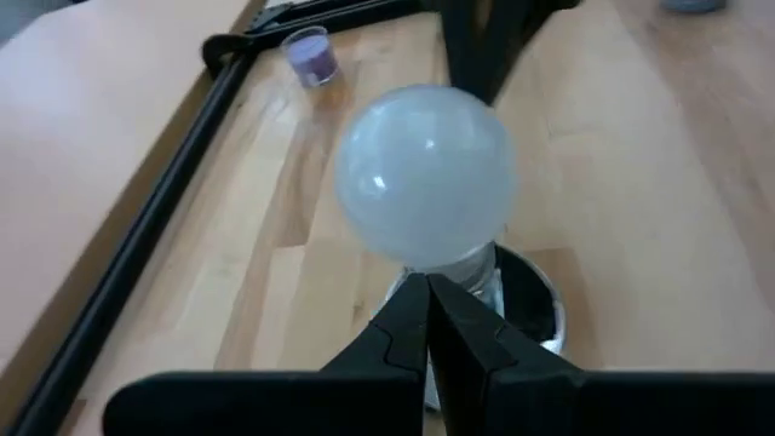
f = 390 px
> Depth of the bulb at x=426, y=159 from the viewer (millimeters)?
124 mm
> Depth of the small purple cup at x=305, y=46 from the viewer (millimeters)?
419 mm
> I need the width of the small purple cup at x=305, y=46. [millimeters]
46 mm
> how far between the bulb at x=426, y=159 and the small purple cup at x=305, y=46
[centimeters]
35.5 cm
